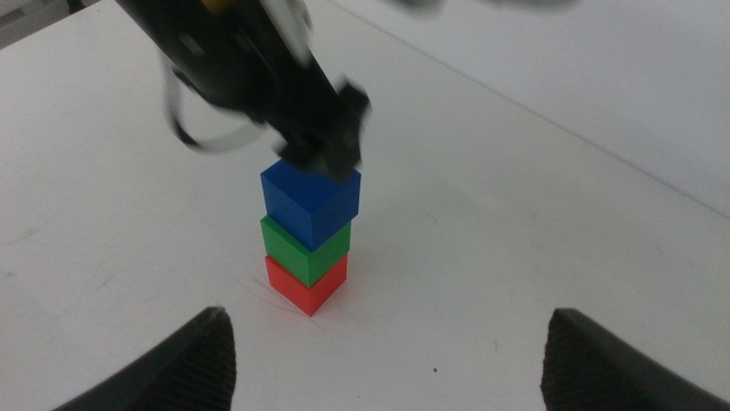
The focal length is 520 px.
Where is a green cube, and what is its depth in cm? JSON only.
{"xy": [305, 263], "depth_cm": 38.7}
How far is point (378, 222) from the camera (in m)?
0.528
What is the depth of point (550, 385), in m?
0.116
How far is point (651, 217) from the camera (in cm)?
55.6
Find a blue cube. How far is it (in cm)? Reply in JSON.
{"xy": [313, 203], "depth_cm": 34.3}
